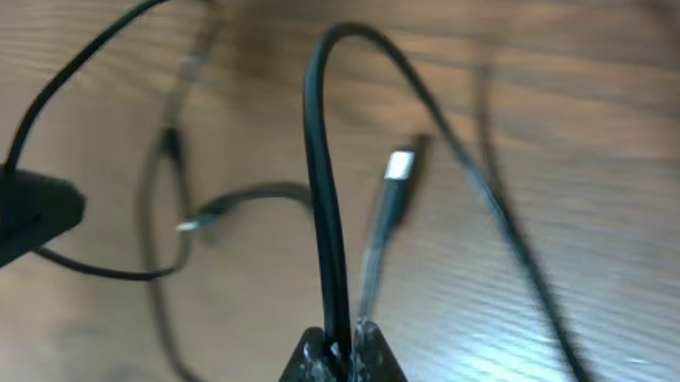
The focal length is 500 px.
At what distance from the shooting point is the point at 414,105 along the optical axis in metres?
0.220

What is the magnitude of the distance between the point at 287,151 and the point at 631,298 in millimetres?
168

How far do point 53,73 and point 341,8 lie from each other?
0.339 metres

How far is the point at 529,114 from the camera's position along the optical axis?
189mm

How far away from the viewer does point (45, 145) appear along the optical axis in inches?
18.05

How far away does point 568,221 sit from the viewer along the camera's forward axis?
179 millimetres

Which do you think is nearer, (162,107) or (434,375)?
(434,375)

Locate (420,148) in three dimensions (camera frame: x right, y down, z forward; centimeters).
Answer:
(3.4, -1.8, 21.7)

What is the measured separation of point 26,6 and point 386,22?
0.452 m

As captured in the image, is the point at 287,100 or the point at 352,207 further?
the point at 287,100

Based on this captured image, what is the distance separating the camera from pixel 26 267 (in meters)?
0.475

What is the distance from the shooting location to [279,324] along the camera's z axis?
26.3cm

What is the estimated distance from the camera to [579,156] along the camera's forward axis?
0.583 ft

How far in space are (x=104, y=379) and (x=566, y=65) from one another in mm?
376

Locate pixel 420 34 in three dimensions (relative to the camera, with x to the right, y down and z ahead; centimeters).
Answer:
(3.5, -6.8, 21.9)

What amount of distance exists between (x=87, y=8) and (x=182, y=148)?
0.639 ft

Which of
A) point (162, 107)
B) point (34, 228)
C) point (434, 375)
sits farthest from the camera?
point (162, 107)

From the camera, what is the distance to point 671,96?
0.530 ft

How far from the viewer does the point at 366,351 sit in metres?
0.080

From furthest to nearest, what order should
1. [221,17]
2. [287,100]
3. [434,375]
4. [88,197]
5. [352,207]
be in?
[88,197]
[221,17]
[287,100]
[352,207]
[434,375]

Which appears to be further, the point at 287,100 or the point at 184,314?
the point at 184,314

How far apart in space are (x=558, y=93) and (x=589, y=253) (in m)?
0.058

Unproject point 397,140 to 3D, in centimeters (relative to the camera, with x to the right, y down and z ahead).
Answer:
(2.5, -2.2, 22.4)
